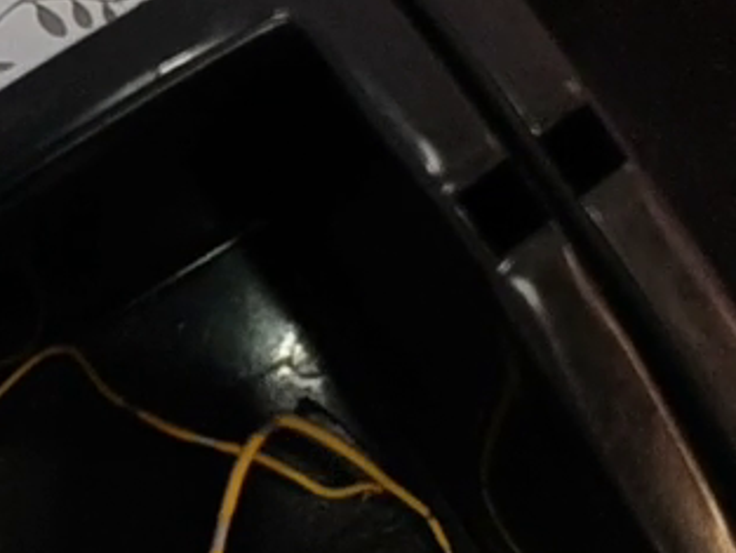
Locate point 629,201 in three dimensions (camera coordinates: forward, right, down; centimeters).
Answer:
(7.2, 2.4, -0.6)

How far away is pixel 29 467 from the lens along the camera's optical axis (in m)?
0.131

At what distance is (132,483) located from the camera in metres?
0.135

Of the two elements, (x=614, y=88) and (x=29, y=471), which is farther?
(x=614, y=88)

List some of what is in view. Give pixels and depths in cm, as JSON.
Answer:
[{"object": "tray", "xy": [405, 48], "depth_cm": 7.1}]

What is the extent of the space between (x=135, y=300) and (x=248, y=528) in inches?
1.79

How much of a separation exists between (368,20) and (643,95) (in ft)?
0.353

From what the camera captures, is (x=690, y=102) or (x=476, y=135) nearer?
(x=476, y=135)

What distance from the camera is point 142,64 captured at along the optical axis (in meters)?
0.067

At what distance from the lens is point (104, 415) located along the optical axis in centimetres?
13.5

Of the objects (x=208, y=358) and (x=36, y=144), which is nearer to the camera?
(x=36, y=144)

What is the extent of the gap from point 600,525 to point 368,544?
0.066 m

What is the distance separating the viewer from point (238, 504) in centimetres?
13.7

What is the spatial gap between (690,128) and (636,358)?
0.354ft

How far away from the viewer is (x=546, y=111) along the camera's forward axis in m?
0.072

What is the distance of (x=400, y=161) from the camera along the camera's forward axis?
0.234 feet

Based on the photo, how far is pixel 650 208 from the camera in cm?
7.2

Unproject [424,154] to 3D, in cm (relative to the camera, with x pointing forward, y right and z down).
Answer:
(7.1, 0.5, -1.1)
